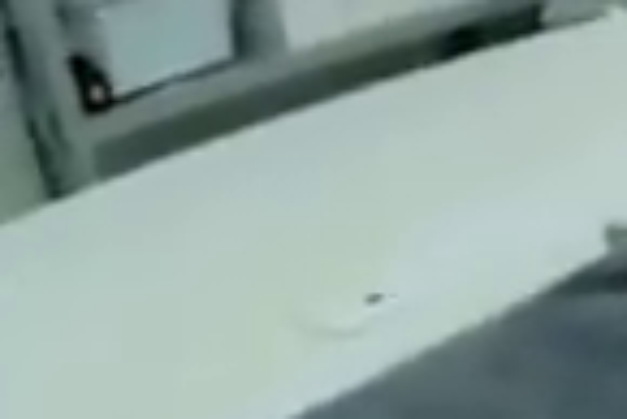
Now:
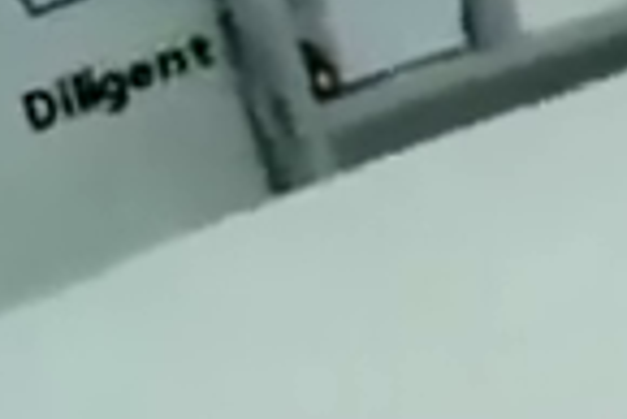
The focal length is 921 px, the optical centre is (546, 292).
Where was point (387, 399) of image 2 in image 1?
out of view
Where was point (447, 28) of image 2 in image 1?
[216, 42]
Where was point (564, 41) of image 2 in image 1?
[325, 57]
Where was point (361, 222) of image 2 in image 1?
[48, 251]
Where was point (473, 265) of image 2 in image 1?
[99, 295]
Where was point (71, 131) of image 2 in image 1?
out of view
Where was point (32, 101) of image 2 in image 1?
out of view
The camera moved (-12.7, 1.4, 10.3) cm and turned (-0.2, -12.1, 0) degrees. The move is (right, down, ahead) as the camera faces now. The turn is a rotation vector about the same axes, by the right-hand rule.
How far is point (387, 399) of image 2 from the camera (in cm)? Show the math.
Same point in image 1: out of view, so can't triangulate
Depth: about 35.2 cm
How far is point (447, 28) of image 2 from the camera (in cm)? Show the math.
Same point in image 1: (216, 42)
Lens distortion: too large to triangulate
Depth: about 223.8 cm
